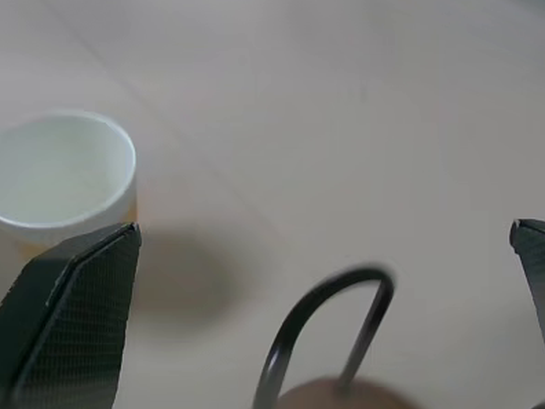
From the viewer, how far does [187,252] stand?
318 mm

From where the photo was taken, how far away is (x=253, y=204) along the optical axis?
1.129ft

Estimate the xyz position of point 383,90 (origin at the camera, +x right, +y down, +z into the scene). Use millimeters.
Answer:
(87, -89, 424)

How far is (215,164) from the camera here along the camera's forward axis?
1.191 feet

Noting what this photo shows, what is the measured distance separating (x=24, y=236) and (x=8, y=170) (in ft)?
0.11

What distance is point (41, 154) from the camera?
264mm

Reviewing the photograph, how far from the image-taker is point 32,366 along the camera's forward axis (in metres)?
0.06

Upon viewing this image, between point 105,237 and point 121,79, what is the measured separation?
0.35m

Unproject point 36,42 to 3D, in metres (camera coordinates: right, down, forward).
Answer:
(-0.194, -0.133, 0.445)

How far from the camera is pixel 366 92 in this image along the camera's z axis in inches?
16.56

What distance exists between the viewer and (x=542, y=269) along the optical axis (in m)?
0.09

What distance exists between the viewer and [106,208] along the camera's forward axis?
0.778 ft

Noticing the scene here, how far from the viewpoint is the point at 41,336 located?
0.213 ft

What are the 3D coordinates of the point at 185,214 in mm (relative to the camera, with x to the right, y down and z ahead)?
(-53, 6, 336)
